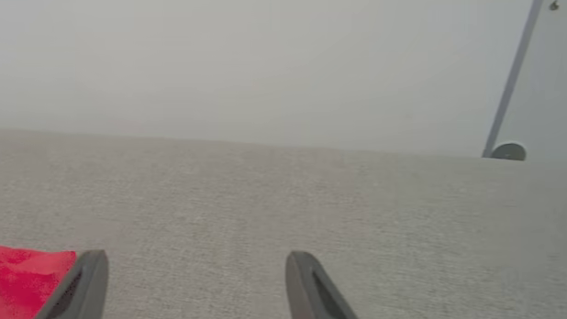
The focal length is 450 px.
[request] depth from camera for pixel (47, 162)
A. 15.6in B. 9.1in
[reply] A. 15.6in
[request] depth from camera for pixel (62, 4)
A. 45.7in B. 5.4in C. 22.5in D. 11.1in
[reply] C. 22.5in
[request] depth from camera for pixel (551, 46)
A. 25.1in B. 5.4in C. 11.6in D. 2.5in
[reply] A. 25.1in
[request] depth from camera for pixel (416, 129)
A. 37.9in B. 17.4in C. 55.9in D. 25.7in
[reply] D. 25.7in
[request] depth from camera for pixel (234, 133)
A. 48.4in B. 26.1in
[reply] B. 26.1in
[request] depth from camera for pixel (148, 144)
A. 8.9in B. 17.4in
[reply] B. 17.4in
